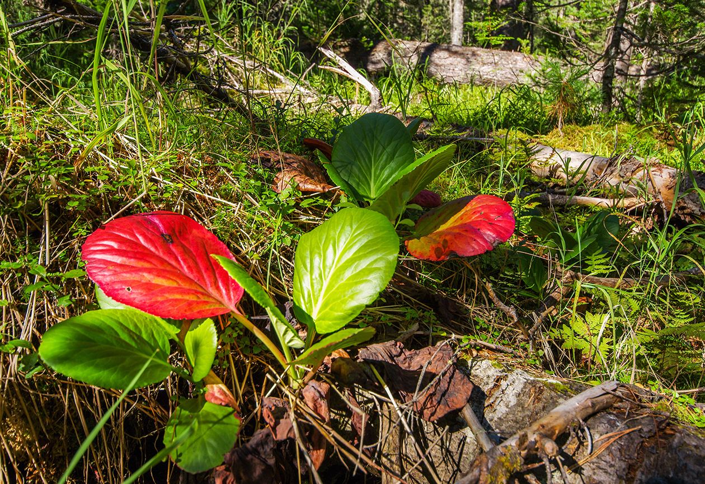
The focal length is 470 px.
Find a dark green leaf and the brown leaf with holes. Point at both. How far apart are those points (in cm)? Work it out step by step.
Dark green leaf: at (108, 348), depth ≈ 50.4 cm
Brown leaf with holes: at (412, 369), depth ≈ 61.6 cm
Gap across the image ≈ 34.8 cm
Depth gap = 61.6 − 50.4 = 11.2 cm
Total distance = √(gap across the image² + depth gap²) = √(34.8² + 11.2²) = 36.6 cm
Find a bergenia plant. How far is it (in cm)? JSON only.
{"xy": [203, 292], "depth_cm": 58.0}
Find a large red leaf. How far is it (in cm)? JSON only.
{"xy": [162, 266], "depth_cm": 58.3}
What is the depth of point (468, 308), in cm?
76.5
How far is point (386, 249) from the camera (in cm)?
56.8
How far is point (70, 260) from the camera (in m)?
0.640
